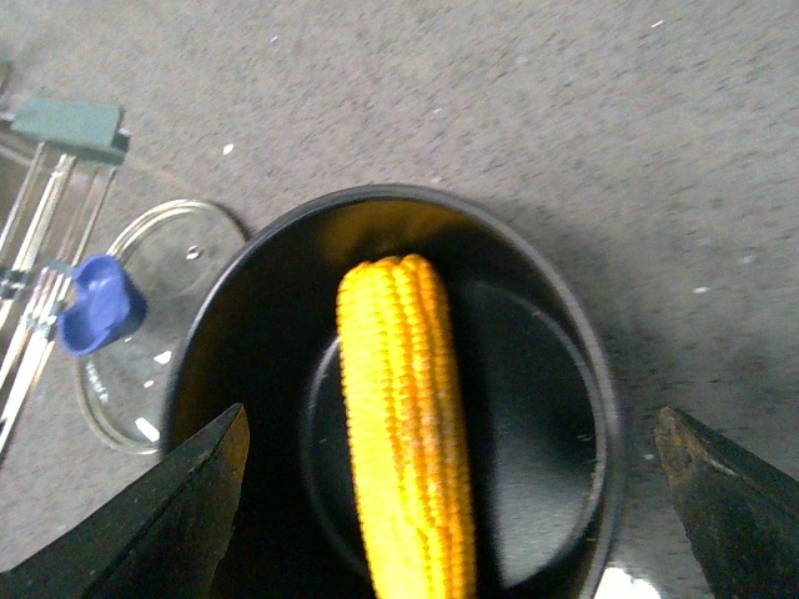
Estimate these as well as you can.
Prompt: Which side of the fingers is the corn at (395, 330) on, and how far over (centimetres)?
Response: left: 1.0

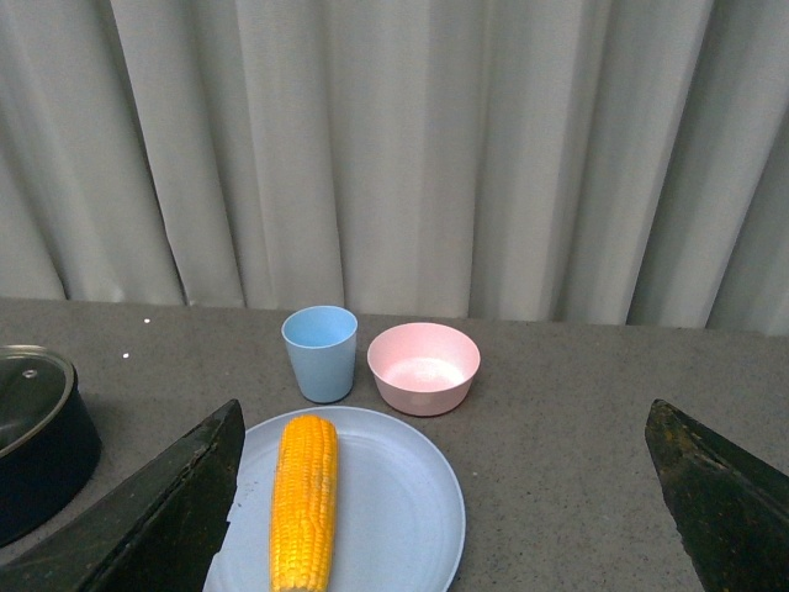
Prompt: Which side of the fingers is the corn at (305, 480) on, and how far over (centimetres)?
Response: left: 7.9

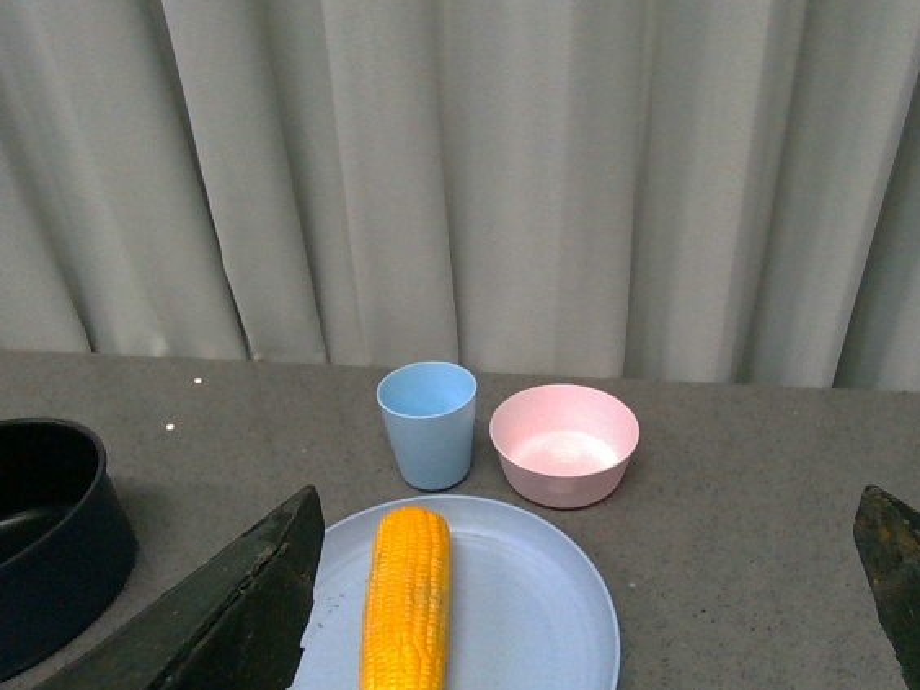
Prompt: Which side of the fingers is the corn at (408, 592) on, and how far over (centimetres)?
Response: left: 7.6

